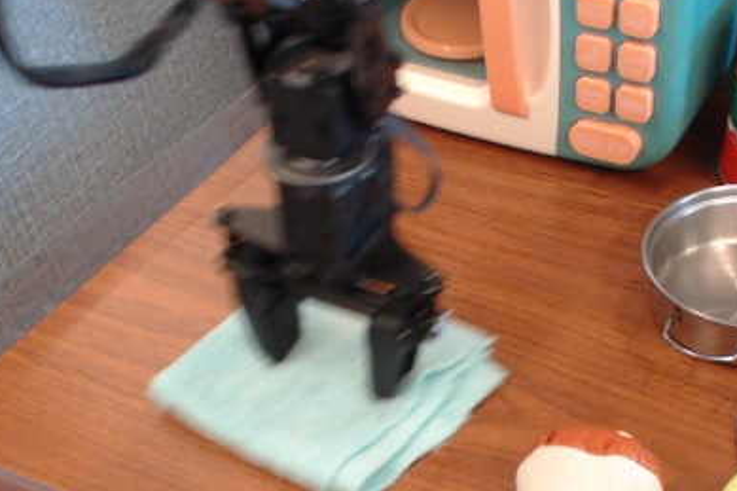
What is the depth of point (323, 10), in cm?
36.7
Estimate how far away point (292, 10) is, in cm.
35.9
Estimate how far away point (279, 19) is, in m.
0.376
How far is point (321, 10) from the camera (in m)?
0.365
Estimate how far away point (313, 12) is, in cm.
36.1
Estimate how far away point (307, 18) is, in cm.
36.5
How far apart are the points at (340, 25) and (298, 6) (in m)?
0.032
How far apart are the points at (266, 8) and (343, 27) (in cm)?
3.1
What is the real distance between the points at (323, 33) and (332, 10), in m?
0.011
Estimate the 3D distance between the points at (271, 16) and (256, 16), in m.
0.008
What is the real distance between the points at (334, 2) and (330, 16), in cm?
0.4
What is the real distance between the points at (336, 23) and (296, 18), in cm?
1.6
